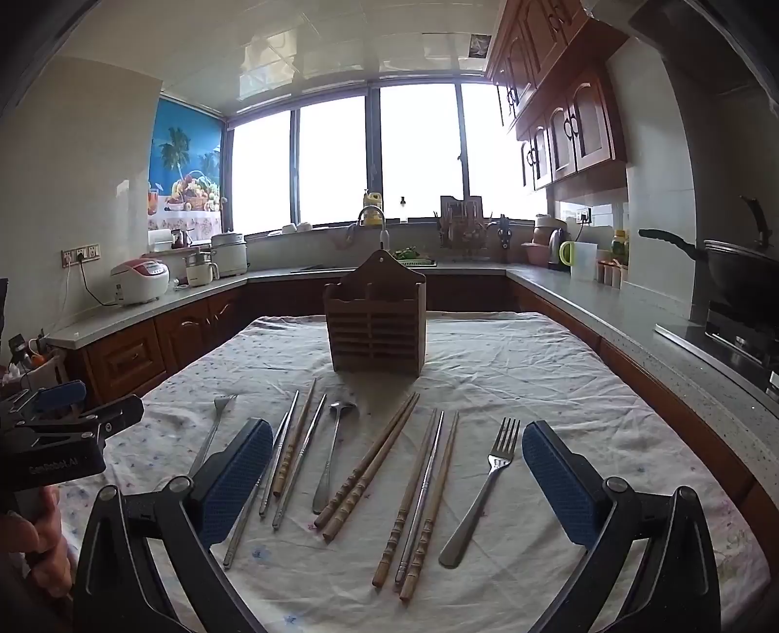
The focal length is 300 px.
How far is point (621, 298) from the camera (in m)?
0.71
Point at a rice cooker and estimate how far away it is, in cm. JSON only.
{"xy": [228, 247], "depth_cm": 174.7}
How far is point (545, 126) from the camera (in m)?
1.16
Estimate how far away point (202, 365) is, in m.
0.50
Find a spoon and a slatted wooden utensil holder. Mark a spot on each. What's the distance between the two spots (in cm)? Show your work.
Spoon: pixel (323, 491), depth ≈ 23.3 cm
Slatted wooden utensil holder: pixel (374, 313), depth ≈ 43.6 cm
Offset in the image plane ≈ 17.1 cm
Depth offset = 43.6 - 23.3 = 20.3 cm
Straight-line distance = √(offset in the image plane² + depth offset²) = √(17.1² + 20.3²) = 26.5 cm
